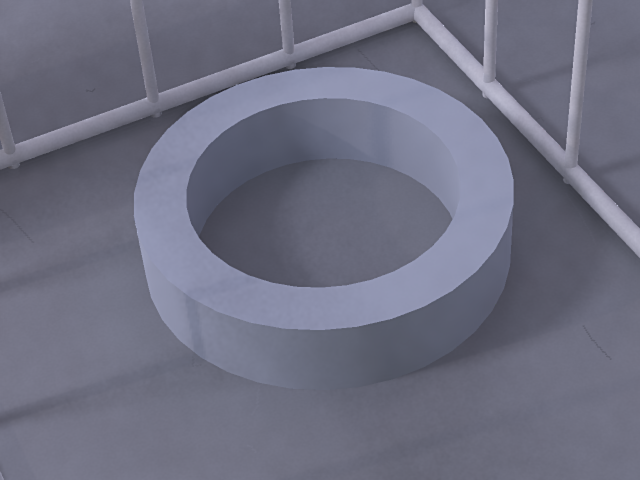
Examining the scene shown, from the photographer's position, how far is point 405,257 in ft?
1.386

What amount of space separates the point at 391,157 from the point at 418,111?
21mm

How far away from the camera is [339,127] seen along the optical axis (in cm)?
44.4

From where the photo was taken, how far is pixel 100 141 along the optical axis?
0.465 m

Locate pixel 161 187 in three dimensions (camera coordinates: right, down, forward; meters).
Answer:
(-0.044, -0.015, 0.413)

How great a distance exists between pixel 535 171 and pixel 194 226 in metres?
0.104

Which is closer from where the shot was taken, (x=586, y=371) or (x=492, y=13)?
(x=586, y=371)

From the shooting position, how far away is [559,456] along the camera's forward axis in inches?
14.61

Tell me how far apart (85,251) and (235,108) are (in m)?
0.061

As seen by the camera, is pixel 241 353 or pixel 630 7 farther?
pixel 630 7

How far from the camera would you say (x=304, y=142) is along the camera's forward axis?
1.470 feet

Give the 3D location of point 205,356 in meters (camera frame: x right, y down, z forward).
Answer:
(-0.031, 0.031, 0.398)

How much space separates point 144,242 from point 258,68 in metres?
0.101

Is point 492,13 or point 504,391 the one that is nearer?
point 504,391

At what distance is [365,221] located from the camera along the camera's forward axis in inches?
17.07

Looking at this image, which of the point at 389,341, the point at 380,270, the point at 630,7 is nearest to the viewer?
the point at 389,341

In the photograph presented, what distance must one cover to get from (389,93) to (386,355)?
90 millimetres

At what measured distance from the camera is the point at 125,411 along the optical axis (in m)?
0.389

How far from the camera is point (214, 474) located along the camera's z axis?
14.68 inches

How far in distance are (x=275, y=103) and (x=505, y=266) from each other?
8.5cm

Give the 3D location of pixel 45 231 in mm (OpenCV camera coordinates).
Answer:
(-81, -3, 438)

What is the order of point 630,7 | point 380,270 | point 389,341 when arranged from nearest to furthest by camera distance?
point 389,341 < point 380,270 < point 630,7

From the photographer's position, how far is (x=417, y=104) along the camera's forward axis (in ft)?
1.418
